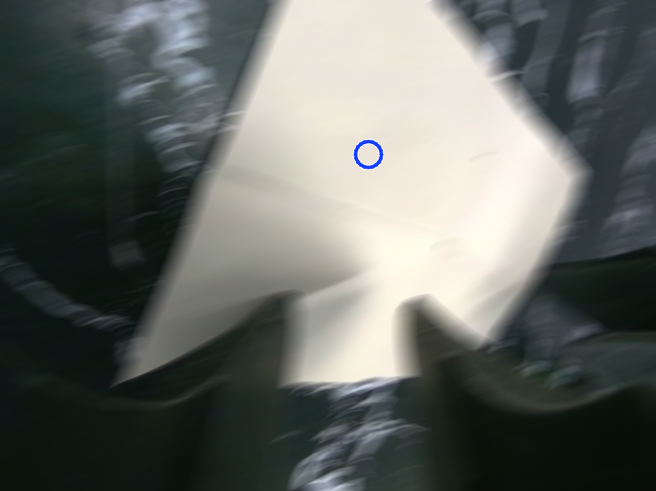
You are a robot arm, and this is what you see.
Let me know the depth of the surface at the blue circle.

0.145m

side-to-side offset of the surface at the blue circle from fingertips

Right: 0.007m

